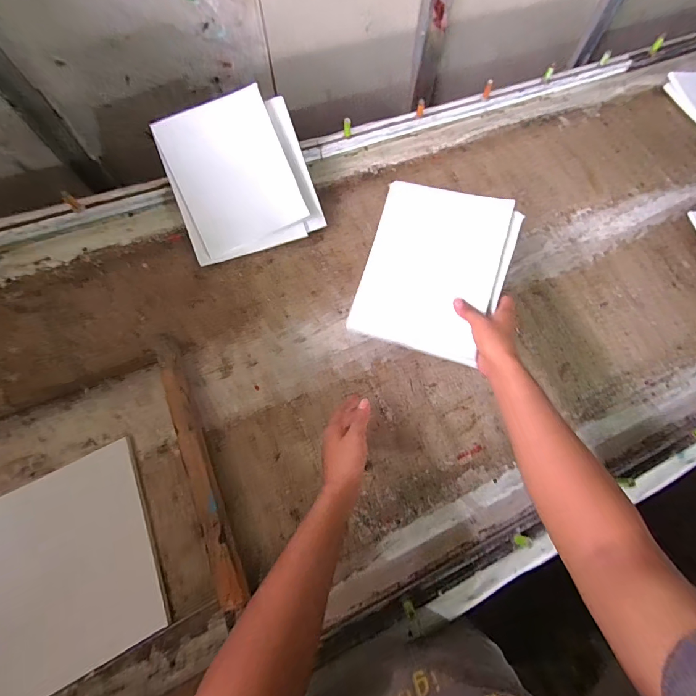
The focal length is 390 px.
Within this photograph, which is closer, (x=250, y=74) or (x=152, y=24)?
(x=152, y=24)

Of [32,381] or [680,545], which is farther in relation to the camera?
[680,545]

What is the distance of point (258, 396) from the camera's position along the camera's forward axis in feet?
2.28

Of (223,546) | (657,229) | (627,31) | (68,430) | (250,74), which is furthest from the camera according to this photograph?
(627,31)

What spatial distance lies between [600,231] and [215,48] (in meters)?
0.98

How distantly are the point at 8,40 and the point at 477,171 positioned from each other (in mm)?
988

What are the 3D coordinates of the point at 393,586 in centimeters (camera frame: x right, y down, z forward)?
(7.1, 34.9, 60.9)

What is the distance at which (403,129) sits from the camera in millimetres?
845

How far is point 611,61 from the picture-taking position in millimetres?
885

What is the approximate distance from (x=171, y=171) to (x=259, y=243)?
198 millimetres

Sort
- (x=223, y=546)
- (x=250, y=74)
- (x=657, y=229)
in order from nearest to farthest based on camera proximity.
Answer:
(x=223, y=546)
(x=657, y=229)
(x=250, y=74)

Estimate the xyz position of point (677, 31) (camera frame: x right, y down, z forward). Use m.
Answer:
(1.152, -1.107, 1.163)

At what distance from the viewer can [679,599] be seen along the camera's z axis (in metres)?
0.32

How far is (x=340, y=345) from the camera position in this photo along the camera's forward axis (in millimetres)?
720

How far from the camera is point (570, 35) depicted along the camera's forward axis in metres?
1.17

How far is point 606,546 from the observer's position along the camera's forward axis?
389 millimetres

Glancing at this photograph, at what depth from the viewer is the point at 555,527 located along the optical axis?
0.44m

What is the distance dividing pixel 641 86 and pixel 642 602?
46.34 inches

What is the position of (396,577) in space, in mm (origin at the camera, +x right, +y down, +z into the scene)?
(76, 338, 612)

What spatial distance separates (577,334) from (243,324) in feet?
2.08

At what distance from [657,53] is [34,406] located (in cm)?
156.4

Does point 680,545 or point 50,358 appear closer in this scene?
point 50,358

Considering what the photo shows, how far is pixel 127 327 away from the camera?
2.344 feet
